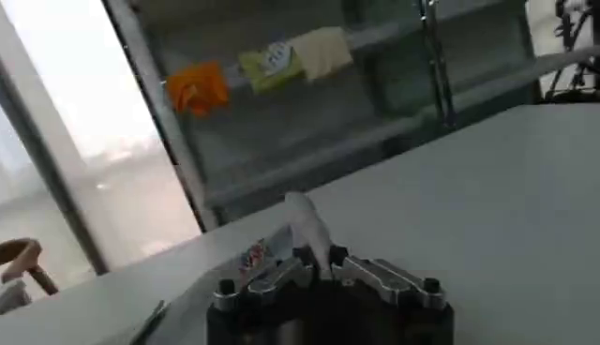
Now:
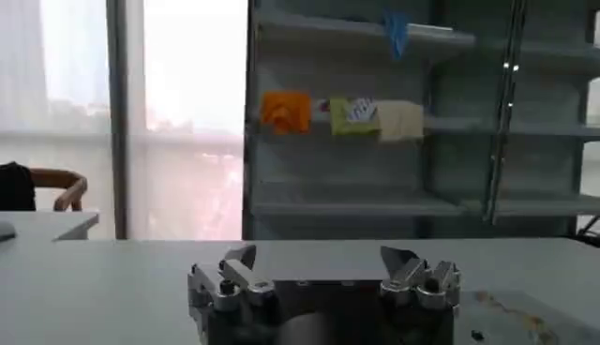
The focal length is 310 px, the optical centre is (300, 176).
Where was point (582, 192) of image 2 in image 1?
[537, 54]
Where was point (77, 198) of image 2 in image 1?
[33, 262]
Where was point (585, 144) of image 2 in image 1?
[526, 4]
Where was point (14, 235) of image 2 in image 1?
out of view
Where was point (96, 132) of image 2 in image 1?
[30, 190]
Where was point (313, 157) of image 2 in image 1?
[258, 125]
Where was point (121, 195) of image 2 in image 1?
[87, 239]
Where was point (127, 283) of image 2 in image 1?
out of view
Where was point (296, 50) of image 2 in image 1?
[192, 19]
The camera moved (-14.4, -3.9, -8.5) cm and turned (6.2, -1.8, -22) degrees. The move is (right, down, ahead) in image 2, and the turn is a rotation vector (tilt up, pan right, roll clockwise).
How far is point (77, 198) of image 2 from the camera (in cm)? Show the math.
In image 1: (33, 262)
Lens distortion: small
With the camera's turn undone = (33, 262) rotated by (-6.2, 1.8, 22) degrees = (26, 190)
Disparity in x = 26 - 77 = -51 px
Pixels from centre = 26 - 300 = -274 px
Depth = (focal length * move right - pixels from centre * move ahead) / disparity = (310 * (-14.4) - (-274) * (-8.5)) / (-51) = (-4464 - 2329) / (-51) = -6793 / (-51) = 133.2 cm
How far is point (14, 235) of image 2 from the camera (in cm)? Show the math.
In image 1: out of view, so can't triangulate
Estimated depth ~ 59.9 cm
